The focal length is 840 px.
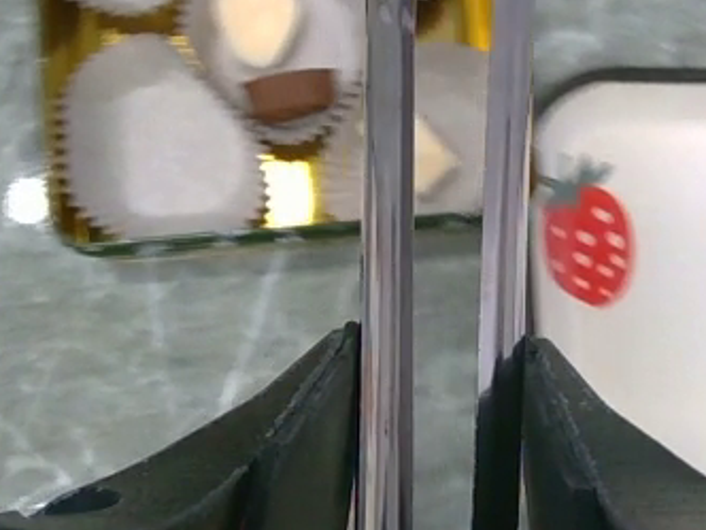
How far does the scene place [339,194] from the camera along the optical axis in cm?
32.1

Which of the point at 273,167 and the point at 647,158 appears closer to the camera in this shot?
the point at 273,167

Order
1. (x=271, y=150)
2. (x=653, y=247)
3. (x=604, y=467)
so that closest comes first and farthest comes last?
(x=604, y=467) → (x=271, y=150) → (x=653, y=247)

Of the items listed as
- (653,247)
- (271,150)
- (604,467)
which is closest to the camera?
(604,467)

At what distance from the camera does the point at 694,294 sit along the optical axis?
1.142ft

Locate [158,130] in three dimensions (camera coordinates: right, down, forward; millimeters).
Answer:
(-74, -52, 338)

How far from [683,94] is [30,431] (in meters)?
0.30

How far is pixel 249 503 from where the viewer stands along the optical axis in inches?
3.11

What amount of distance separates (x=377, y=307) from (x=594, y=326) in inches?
8.68

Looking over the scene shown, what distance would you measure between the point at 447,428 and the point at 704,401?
114 millimetres

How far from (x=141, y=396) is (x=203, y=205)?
0.08 metres

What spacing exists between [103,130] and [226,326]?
0.09 metres

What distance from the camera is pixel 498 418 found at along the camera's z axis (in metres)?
0.13

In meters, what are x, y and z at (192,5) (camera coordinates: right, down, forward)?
(-0.059, -0.097, 0.320)

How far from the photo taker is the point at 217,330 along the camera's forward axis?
1.114 ft

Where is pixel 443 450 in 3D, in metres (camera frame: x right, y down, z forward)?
(0.037, 0.076, 0.340)

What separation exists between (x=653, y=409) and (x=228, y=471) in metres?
0.30

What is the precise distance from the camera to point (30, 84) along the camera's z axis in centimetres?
34.4

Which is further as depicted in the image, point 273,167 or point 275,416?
point 273,167

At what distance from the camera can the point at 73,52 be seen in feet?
1.04

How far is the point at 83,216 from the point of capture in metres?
0.31

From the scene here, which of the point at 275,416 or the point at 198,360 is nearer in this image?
the point at 275,416

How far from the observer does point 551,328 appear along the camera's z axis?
341 mm
